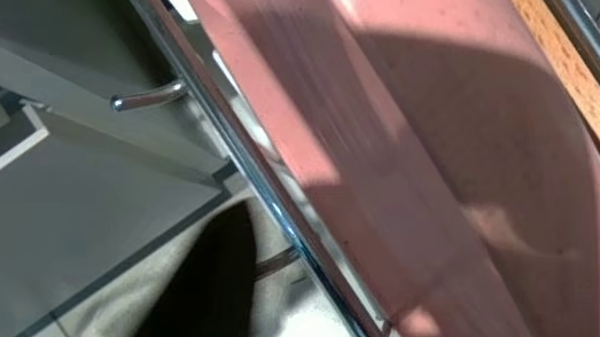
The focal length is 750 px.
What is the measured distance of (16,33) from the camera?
0.385 metres

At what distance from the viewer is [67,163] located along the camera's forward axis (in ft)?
1.707

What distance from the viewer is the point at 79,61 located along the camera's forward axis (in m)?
0.449

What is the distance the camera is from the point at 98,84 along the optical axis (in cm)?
46.5
